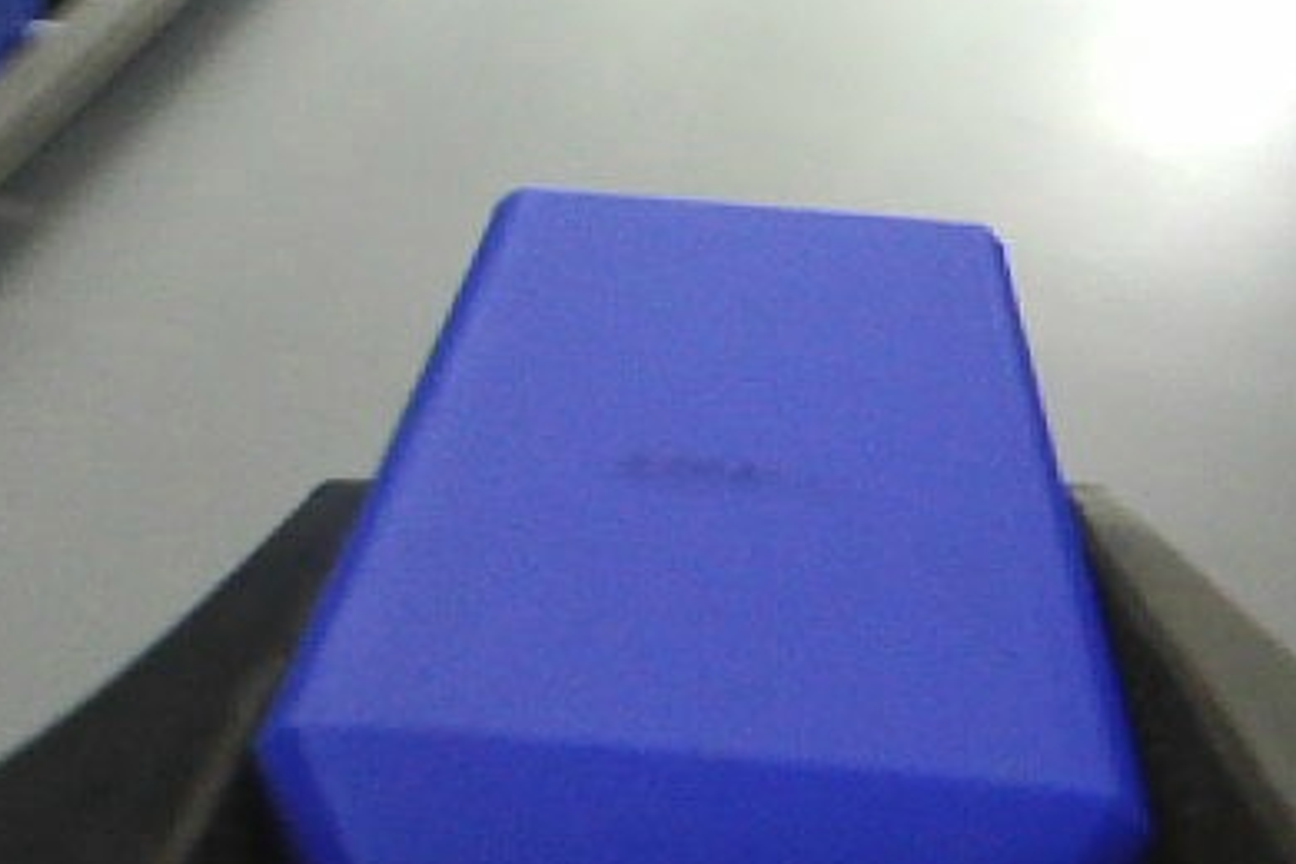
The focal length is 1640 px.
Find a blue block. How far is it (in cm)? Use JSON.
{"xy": [699, 716], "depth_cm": 8.8}
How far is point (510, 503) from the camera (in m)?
0.10
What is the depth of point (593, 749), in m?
0.09
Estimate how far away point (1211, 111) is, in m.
1.79
